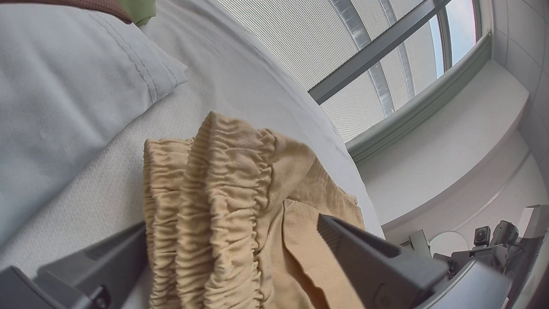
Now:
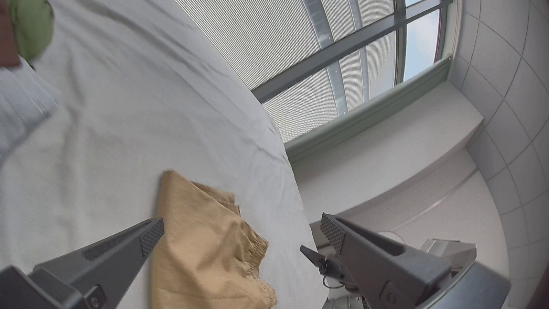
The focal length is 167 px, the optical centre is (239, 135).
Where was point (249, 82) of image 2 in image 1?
[303, 85]
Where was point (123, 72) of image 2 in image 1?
[230, 61]
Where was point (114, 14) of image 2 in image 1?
[197, 10]
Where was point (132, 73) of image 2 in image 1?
[237, 64]
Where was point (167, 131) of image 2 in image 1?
[283, 123]
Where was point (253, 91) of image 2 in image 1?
[309, 93]
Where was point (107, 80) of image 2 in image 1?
[222, 66]
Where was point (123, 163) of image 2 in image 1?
hidden
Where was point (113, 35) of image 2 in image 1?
[206, 27]
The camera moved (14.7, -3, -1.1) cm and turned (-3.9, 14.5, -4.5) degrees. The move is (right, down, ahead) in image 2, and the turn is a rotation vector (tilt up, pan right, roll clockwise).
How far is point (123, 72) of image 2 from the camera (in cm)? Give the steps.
Match in image 1: (230, 61)
Lens distortion: too large to triangulate
Depth: about 26.5 cm
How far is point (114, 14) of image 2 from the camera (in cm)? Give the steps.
Match in image 1: (197, 10)
Lens distortion: too large to triangulate
Depth: about 28.4 cm
